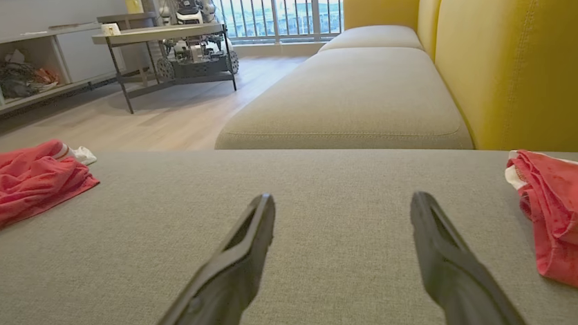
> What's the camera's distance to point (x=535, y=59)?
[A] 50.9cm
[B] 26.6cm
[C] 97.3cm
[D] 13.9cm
[A] 50.9cm
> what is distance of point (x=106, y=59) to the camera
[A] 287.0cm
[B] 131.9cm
[A] 287.0cm
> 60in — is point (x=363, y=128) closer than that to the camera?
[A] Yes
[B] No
[A] Yes
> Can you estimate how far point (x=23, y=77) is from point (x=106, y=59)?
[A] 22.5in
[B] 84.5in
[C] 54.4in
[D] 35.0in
[A] 22.5in
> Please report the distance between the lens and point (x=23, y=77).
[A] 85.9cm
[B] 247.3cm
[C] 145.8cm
[B] 247.3cm
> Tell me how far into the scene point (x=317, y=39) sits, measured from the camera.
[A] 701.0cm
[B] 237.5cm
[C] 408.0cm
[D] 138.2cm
[C] 408.0cm
